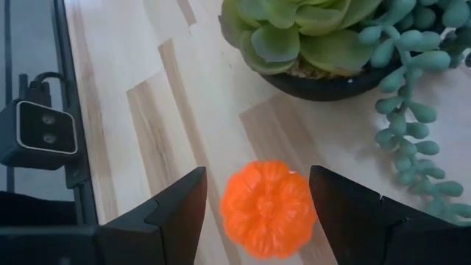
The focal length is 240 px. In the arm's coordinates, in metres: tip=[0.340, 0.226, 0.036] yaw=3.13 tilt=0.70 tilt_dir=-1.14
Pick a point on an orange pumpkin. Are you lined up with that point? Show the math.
Orange pumpkin: at (268, 210)
Spot straight below the gripper: (267, 176)
Error right in the image ≈ 0.001 m
Error up in the image ≈ -0.017 m
Image right, in the arm's axes = (cos(yaw), sin(yaw)) = (cos(3.13), sin(3.13)) = (-1.000, 0.012)
Image up, in the arm's axes = (-sin(yaw), cos(yaw)) = (-0.012, -1.000)
Move = error right · image right + error up · image up = 0.001 · (-1.000, 0.012) + (-0.017) · (-0.012, -1.000) = (-0.001, 0.017) m
Target = tip + move = (0.340, 0.226) + (-0.001, 0.017) = (0.339, 0.243) m
Distance to move = √((-0.001)² + 0.017²) = 0.017 m
Lined up (within 0.02 m)? 0.017 < 0.02, so yes
